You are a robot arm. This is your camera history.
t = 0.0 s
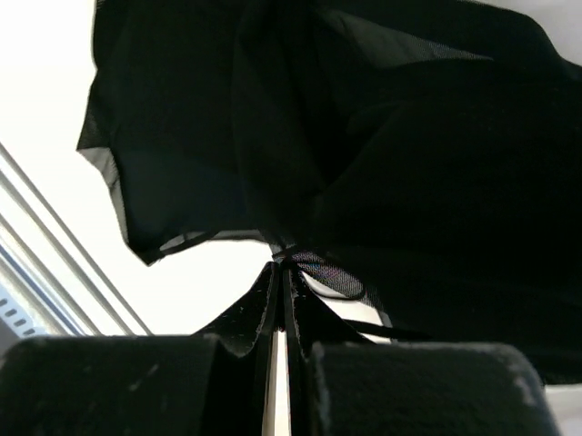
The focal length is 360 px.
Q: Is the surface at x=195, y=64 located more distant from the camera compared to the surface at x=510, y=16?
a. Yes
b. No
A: a
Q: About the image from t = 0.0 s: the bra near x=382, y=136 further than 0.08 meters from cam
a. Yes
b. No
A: a
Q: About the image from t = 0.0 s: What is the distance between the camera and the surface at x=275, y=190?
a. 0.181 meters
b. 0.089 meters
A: a
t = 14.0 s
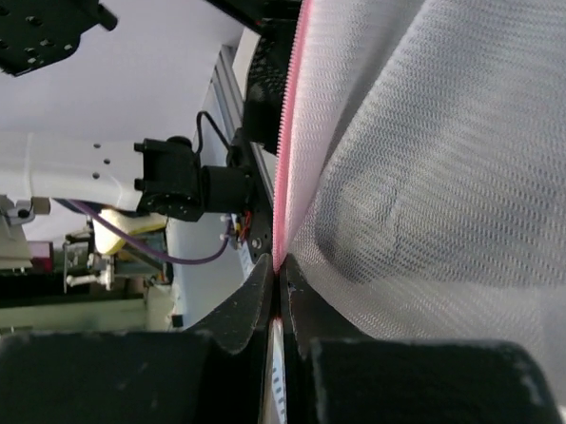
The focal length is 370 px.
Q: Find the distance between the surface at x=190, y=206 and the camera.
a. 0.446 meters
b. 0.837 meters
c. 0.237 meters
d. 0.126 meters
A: a
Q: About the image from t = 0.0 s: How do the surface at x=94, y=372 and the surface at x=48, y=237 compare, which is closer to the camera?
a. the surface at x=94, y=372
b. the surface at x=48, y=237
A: a
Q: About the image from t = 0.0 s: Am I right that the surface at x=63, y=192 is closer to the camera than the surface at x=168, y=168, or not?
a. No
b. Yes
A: a
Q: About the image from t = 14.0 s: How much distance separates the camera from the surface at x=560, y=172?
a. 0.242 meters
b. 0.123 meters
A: b
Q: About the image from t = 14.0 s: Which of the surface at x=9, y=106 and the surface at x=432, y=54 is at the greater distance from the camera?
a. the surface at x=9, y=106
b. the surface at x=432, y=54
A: a
